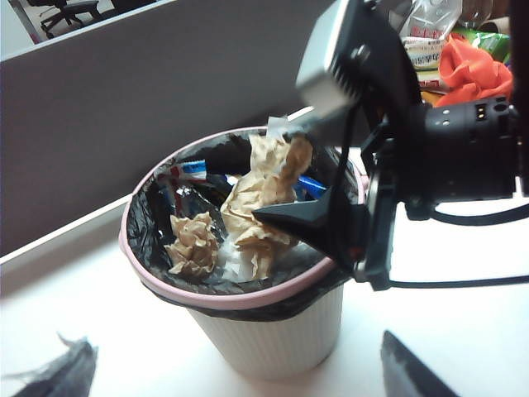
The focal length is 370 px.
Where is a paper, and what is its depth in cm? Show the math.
Position in the image: (193, 250)
Edges: (188, 218), (194, 275)
Apparent size = √((194 − 188)² + (275 − 218)²) = 57 px
Real size ≈ 5.2 cm
Depth = focal length × real size / apparent size = 370 × 5.2 / 57 = 33.8 cm
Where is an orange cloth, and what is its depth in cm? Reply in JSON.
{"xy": [469, 70], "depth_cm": 80.5}
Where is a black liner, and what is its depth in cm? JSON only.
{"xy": [226, 152], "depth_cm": 46.9}
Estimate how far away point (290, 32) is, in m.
0.80
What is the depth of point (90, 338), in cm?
60.7
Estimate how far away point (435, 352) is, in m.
0.51
